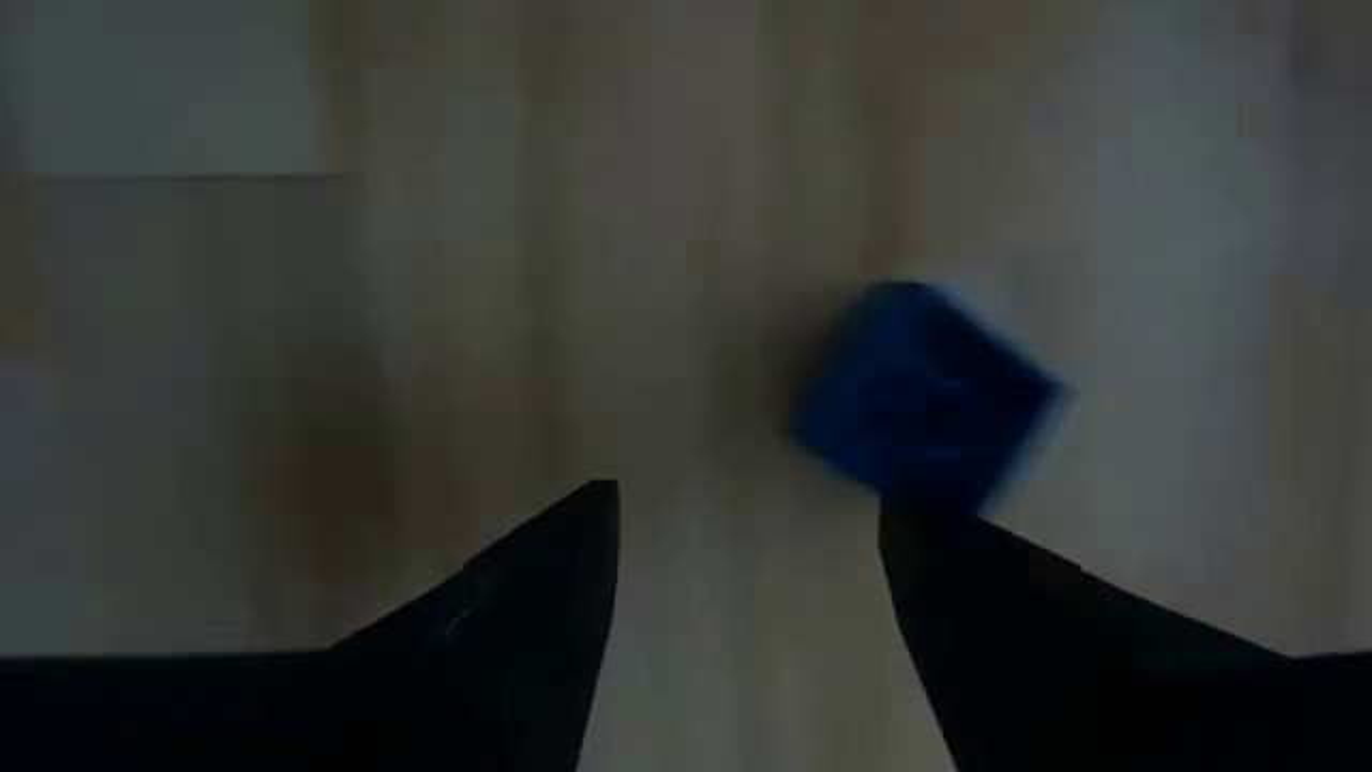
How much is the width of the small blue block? 0.038m.
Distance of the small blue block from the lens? 0.110m.
